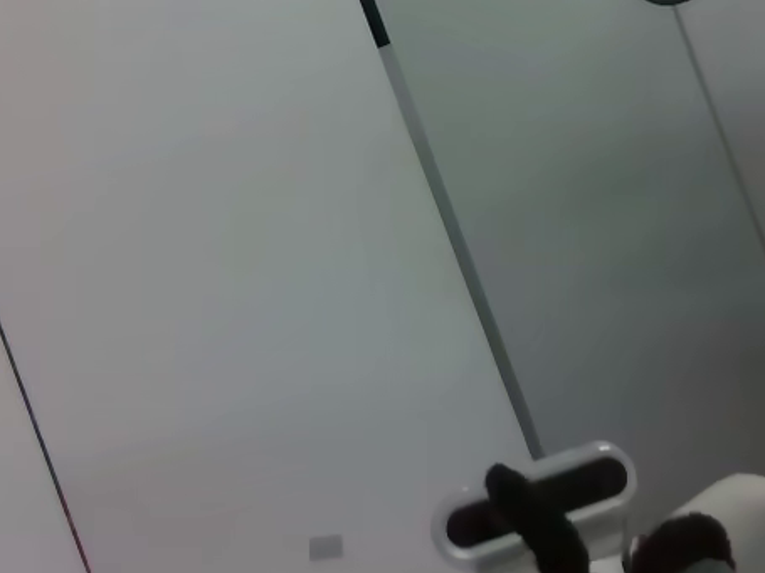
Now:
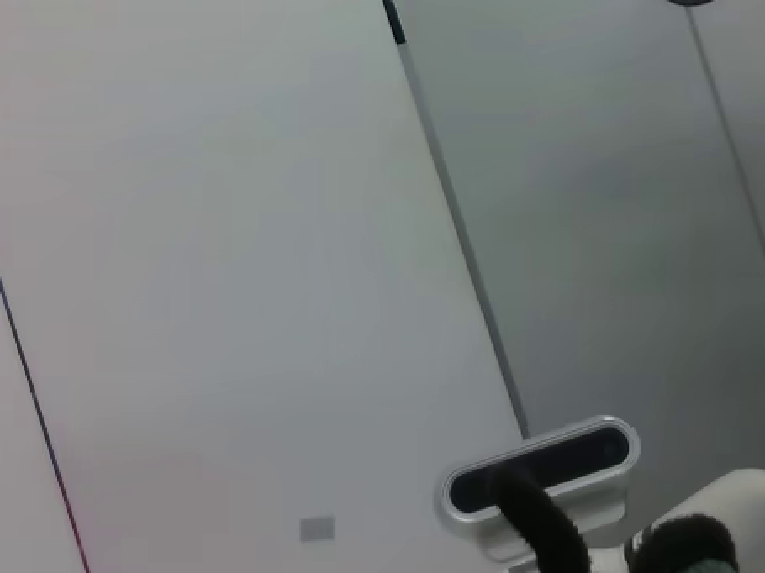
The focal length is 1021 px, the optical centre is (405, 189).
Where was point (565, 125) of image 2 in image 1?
[555, 125]
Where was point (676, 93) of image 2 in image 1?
[665, 89]
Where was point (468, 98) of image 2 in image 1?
[457, 102]
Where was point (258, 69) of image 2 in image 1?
[244, 86]
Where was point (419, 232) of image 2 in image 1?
[413, 242]
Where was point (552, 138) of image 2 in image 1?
[543, 139]
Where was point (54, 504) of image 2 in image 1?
[58, 532]
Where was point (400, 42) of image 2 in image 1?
[384, 44]
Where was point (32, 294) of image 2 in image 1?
[27, 322]
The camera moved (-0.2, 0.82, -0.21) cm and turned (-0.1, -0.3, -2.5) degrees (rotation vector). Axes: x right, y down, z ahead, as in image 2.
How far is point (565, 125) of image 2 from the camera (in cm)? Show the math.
In image 1: (555, 125)
Lens distortion: small
Corrected for the turn = (555, 125) rotated by (0.1, 0.3, 2.5) degrees = (563, 130)
Disparity in y = 130 − 125 = 5 px, too small to triangulate
Depth by eye ≈ 135.5 cm
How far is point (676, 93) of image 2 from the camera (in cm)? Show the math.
In image 1: (665, 89)
Lens distortion: small
Corrected for the turn = (665, 89) rotated by (0.1, 0.3, 2.5) degrees = (675, 99)
Disparity in y = 99 − 93 = 6 px, too small to triangulate
Depth by eye ≈ 134.6 cm
